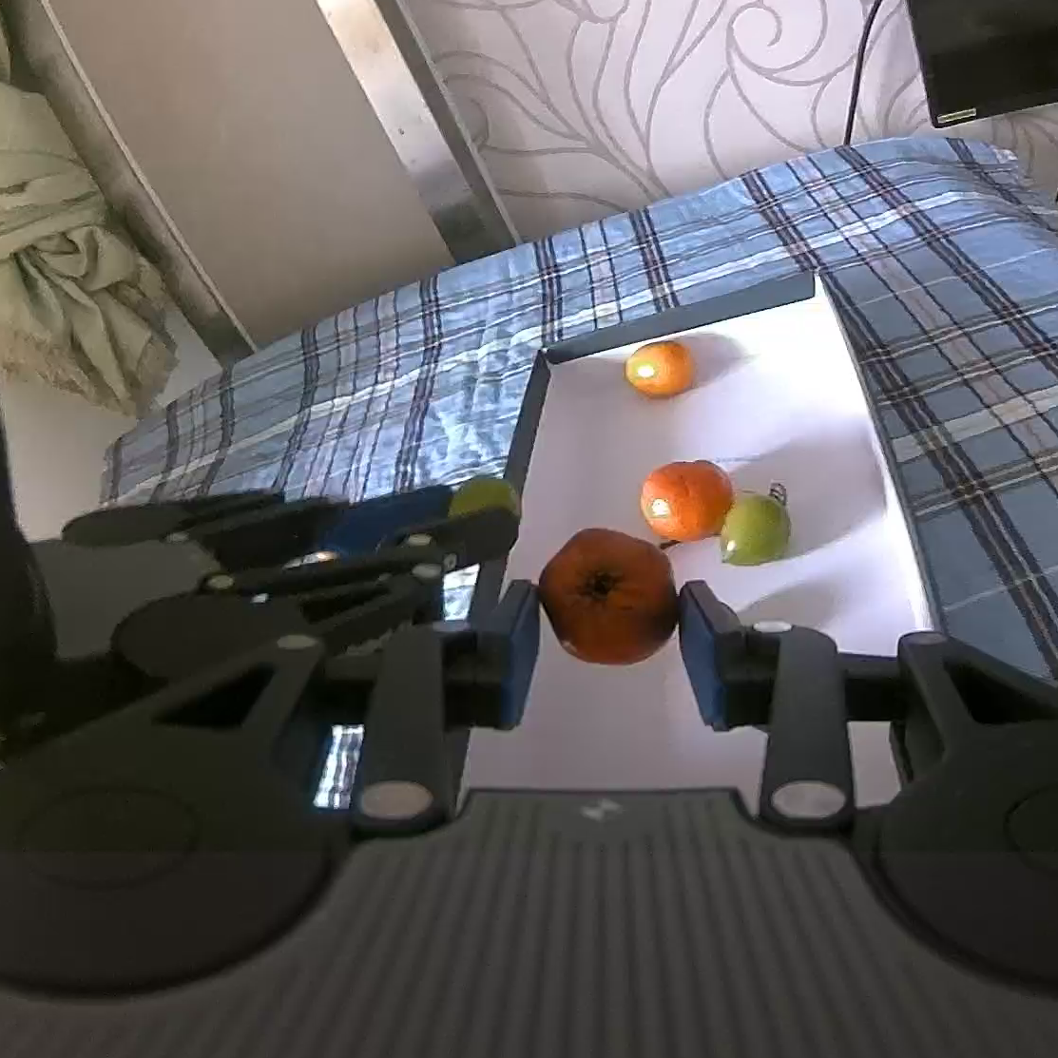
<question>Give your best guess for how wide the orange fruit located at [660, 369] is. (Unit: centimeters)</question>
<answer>4.0</answer>
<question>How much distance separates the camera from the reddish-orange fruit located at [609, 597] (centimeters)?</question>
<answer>13.5</answer>
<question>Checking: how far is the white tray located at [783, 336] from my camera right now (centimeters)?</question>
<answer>38.7</answer>
